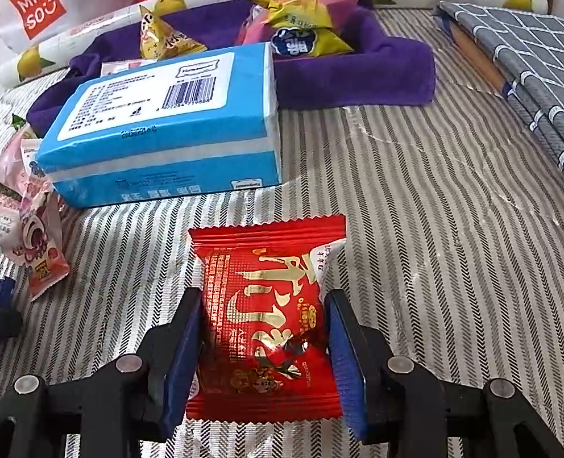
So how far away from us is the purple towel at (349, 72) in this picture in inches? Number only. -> 9.3
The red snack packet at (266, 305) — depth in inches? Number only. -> 4.2
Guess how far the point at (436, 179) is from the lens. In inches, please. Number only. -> 8.0
